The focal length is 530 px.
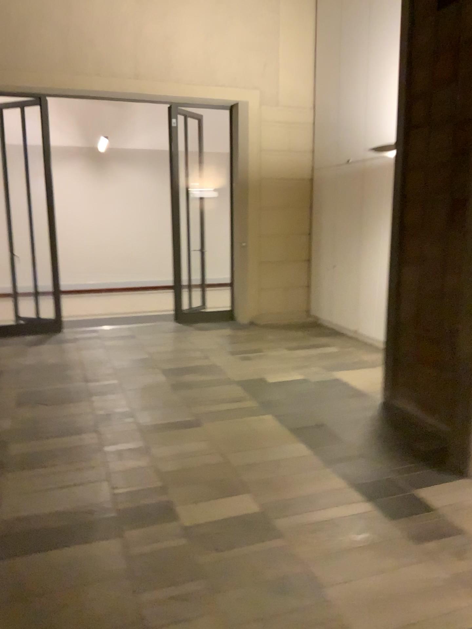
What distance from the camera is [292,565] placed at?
239 cm

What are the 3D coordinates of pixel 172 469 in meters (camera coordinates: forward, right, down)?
(3.30, -0.39, 1.01)

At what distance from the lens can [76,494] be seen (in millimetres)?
3020

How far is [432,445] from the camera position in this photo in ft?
11.9

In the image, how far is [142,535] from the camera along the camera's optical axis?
8.59 ft

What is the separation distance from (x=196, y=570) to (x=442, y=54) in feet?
11.7

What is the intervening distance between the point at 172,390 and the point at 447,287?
247cm

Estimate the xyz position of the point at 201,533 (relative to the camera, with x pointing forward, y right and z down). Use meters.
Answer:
(2.64, -0.17, 1.13)

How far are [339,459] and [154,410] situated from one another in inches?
62.4

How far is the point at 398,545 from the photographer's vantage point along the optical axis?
100.0 inches

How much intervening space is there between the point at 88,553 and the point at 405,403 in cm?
274

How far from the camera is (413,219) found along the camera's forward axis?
4.03 meters

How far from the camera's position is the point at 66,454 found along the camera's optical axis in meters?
3.51

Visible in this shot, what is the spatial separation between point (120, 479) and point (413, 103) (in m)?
3.39

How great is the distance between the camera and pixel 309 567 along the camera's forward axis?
2.38m

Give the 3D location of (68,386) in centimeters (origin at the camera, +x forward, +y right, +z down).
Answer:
(487, -153, 72)

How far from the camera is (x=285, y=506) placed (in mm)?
2881

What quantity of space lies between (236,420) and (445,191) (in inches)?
89.0
